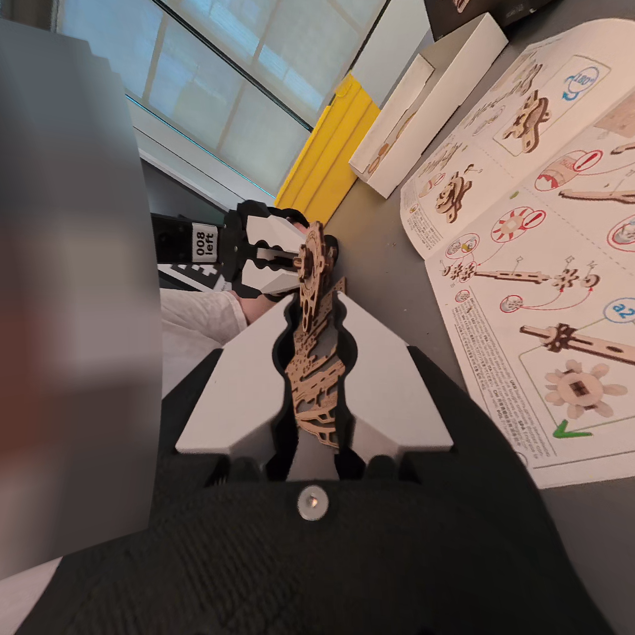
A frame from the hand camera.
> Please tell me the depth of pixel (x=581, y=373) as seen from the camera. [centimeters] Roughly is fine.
The z-distance from the camera to pixel (x=581, y=373) is 10 centimeters.
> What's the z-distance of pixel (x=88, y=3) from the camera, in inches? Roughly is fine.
Measured from the camera, pixel (x=88, y=3) is 78 inches away.
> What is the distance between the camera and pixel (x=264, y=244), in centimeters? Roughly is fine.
Relative to the camera, pixel (x=264, y=244) sits at a depth of 23 centimeters.
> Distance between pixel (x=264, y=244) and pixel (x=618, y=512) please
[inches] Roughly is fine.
The Euclidean distance from pixel (x=264, y=244) to pixel (x=618, y=512) measures 9 inches.
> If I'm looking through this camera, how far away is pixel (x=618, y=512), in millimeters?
The range from the camera to pixel (x=618, y=512) is 77 millimeters.
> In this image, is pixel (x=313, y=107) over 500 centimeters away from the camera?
No
